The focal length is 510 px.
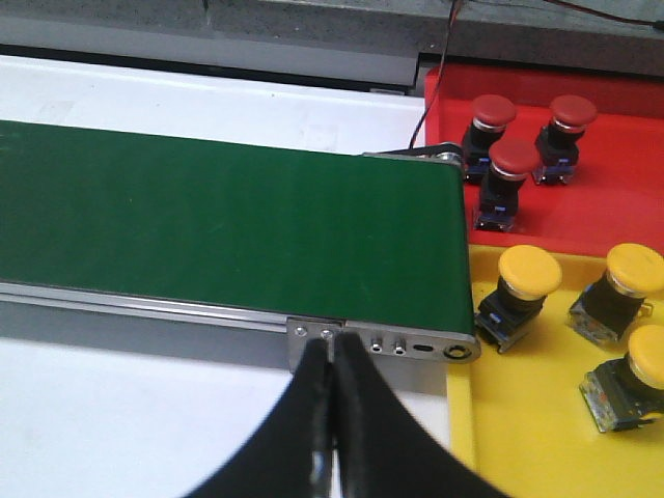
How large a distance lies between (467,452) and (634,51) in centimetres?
41.6

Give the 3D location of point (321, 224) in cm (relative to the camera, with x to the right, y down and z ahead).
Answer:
(-0.5, -0.8, 34.6)

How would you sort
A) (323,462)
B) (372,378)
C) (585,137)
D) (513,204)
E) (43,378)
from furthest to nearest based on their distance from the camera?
1. (585,137)
2. (513,204)
3. (43,378)
4. (372,378)
5. (323,462)

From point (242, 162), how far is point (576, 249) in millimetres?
259

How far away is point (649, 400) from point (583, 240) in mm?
167

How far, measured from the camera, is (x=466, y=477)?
63 millimetres

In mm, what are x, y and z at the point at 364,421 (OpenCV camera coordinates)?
(5, 28, 78)

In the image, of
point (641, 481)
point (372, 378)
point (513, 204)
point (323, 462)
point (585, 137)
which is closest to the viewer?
point (323, 462)

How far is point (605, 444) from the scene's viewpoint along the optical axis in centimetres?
32.2

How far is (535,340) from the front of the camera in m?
0.369

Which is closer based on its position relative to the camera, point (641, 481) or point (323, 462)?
point (323, 462)

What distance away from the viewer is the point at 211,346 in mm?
363

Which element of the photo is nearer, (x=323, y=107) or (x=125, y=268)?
(x=125, y=268)

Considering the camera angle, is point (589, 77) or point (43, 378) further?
point (589, 77)

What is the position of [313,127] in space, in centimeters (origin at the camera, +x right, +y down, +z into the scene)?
(-1.6, -11.4, 53.2)

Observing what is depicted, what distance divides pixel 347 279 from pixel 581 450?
7.07 inches

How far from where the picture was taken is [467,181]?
47.1 centimetres

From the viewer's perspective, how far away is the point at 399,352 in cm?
30.1

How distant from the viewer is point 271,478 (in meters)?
0.064

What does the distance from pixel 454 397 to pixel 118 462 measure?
0.679ft

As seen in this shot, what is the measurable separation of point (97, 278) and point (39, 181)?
0.351 ft

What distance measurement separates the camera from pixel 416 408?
1.111 ft

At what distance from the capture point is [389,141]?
0.520 meters
